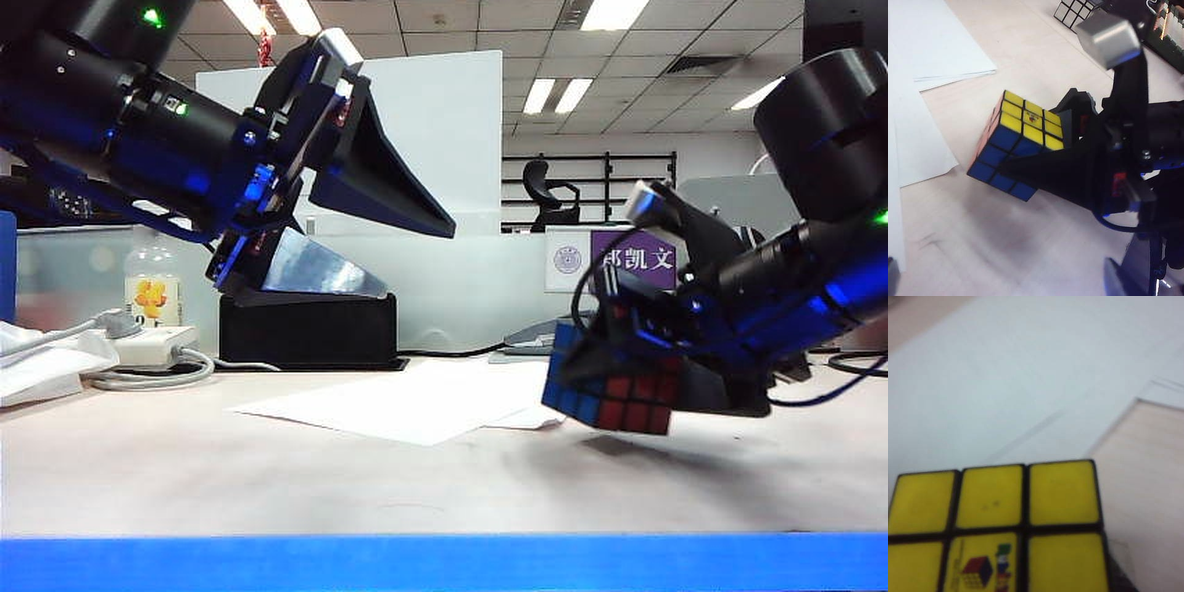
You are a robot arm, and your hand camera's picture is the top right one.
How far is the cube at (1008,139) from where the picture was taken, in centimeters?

20.4 cm

